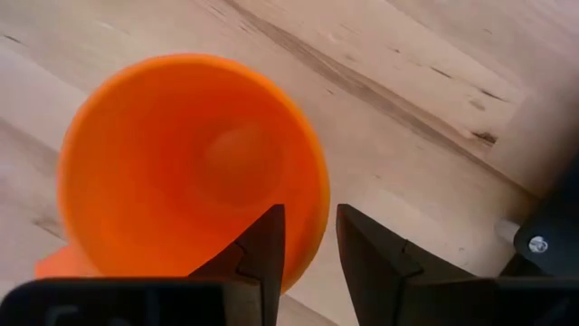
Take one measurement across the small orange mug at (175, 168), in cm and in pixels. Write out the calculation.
True size: about 8.7 cm
Edge pixels: (59, 161), (328, 178)
Apparent size = sqrt((328 - 59)^2 + (178 - 161)^2) = 270 px
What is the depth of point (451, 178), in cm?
18.6
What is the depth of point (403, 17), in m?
0.172
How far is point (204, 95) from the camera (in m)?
0.129
